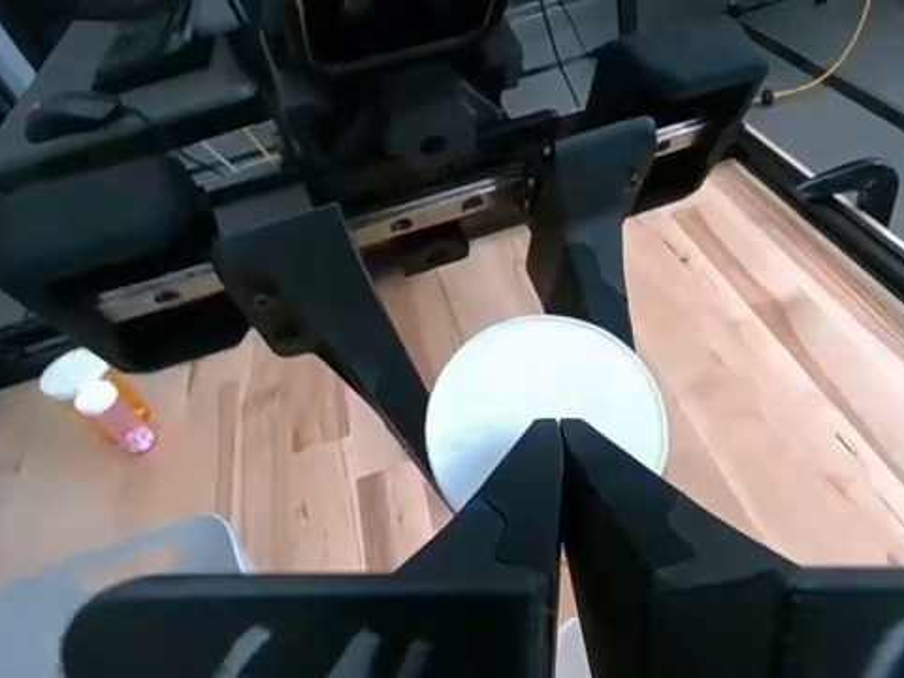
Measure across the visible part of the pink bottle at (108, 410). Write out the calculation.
True size: about 6.6 cm
Edges: (84, 386), (148, 450)
Apparent size = sqrt((148 - 84)^2 + (450 - 386)^2) = 91 px
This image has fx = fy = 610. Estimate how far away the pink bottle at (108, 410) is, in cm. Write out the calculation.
Depth = focal length * true size / apparent size = 610 * 6.6 / 91 = 44.2 cm
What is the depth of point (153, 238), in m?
0.128
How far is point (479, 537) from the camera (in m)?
0.064
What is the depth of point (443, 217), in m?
0.163
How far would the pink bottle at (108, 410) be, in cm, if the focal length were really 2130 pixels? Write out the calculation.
Depth = focal length * true size / apparent size = 2130 * 6.6 / 91 = 154.5 cm
